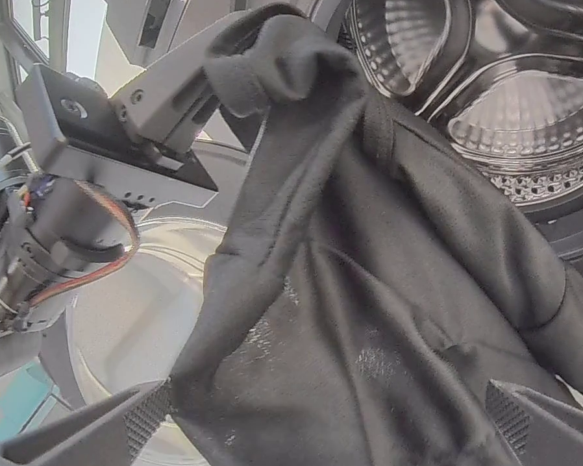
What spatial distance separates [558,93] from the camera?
15.33 inches

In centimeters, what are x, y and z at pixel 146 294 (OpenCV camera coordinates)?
(-16.3, 7.0, 36.3)

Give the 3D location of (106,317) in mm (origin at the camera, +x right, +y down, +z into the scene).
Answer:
(-215, 100, 365)

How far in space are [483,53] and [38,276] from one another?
1.858ft

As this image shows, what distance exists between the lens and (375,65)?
545mm

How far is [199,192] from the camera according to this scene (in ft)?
0.570

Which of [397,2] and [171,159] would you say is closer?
[171,159]

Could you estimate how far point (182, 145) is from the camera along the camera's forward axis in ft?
0.497

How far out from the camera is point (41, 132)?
101mm

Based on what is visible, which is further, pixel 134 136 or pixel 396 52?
pixel 396 52

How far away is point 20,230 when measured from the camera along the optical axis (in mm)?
139

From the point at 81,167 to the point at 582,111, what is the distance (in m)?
0.599

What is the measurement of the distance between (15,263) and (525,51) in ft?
1.939

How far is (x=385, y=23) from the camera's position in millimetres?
485

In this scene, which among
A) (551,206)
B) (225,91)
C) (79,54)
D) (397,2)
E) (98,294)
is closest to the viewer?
(225,91)

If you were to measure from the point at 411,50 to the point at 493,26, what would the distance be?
5.59 inches

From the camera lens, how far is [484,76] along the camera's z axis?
1.435 ft
